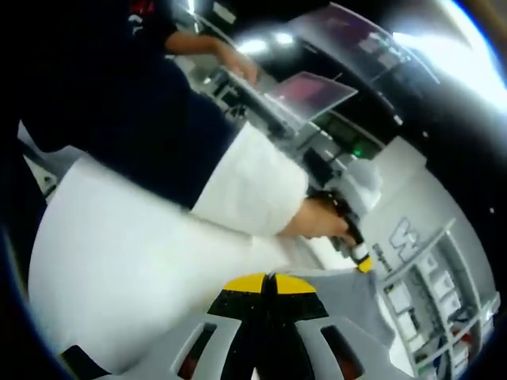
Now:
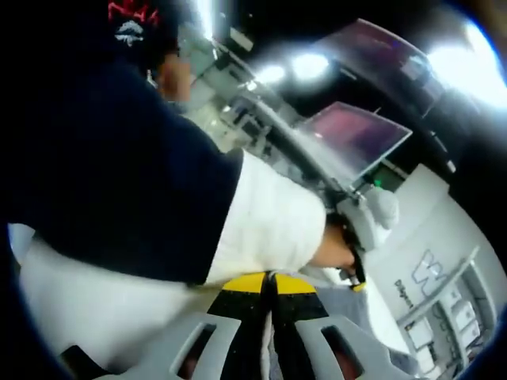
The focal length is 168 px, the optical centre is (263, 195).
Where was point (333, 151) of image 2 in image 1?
[292, 107]
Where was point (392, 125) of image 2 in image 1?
[343, 87]
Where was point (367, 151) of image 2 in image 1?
[318, 106]
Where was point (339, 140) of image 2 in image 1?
[298, 99]
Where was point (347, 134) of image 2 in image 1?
[305, 95]
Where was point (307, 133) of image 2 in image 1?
[275, 97]
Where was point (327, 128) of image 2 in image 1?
[291, 91]
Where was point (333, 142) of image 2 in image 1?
[294, 101]
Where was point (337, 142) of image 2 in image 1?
[296, 101]
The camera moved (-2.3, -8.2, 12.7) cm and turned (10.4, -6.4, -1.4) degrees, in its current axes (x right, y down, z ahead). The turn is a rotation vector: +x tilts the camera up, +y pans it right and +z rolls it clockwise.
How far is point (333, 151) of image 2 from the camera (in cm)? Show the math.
Match in image 1: (292, 107)
Lens distortion: too large to triangulate
Depth by eye ≈ 39.9 cm
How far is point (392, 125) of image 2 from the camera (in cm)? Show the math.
Match in image 1: (343, 87)
Lens distortion: too large to triangulate
Depth by eye ≈ 31.1 cm
